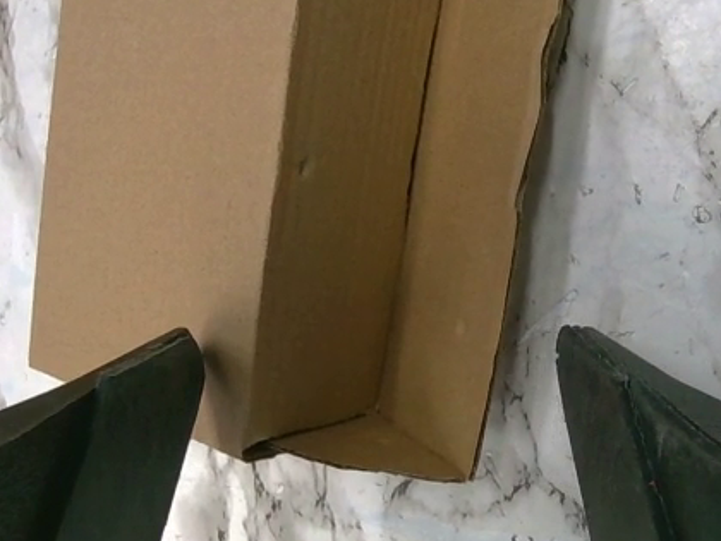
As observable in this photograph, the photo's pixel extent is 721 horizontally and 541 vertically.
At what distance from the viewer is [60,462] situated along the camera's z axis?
0.305 ft

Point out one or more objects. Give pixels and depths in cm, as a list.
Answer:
- box [270, 131]: 14.5 cm

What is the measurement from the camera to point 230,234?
0.15 meters

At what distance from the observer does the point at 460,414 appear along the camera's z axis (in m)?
0.17

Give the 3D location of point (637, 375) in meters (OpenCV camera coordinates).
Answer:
(0.046, 0.017, 0.109)

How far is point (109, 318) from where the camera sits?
17.8 centimetres

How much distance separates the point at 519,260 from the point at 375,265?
0.120ft

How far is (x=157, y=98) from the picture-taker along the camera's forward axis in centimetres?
16.7

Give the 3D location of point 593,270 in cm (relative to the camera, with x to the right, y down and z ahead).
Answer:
(5.5, 0.0, 15.6)

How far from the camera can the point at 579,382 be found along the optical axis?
5.29 inches

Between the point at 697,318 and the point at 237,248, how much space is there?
0.336ft

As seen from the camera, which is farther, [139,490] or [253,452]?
[253,452]

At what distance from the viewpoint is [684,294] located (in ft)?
0.47

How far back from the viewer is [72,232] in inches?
7.37

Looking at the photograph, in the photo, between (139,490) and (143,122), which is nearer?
(139,490)

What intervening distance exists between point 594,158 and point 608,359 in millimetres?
58

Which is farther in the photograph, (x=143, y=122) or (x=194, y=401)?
(x=143, y=122)

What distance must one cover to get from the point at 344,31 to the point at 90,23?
0.08 meters
